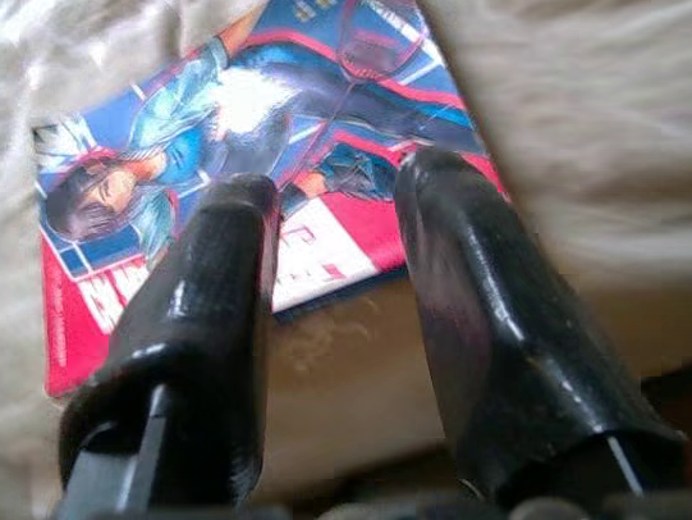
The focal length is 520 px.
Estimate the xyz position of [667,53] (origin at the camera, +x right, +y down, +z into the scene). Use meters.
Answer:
(0.109, -0.070, 0.174)

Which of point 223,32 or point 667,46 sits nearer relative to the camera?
point 667,46

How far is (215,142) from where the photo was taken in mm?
227

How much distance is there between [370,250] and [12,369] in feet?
0.616

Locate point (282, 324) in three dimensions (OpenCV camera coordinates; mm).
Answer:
(-25, 25, 200)

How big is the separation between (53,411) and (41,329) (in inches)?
1.56

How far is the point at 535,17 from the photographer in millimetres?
194

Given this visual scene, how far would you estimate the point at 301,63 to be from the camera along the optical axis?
22.0 cm

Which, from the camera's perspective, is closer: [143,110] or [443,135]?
[443,135]

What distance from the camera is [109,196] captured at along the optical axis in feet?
0.798

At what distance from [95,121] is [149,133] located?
0.142 feet

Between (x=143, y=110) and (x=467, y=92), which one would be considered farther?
(x=143, y=110)

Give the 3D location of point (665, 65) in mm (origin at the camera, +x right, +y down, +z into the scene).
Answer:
(108, -65, 173)

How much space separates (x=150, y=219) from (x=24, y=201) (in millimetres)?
99

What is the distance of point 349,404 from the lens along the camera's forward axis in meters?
0.199

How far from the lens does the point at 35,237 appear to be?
26.2cm

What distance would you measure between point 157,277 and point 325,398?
14.1 centimetres

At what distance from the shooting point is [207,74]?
9.48 inches

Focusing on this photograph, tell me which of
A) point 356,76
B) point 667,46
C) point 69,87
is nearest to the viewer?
point 667,46

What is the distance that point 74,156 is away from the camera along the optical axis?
0.262 metres

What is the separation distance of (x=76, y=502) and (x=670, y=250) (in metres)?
0.178

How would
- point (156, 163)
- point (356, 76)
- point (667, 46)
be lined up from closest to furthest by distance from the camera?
point (667, 46)
point (356, 76)
point (156, 163)

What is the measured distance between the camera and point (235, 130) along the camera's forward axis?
226 mm
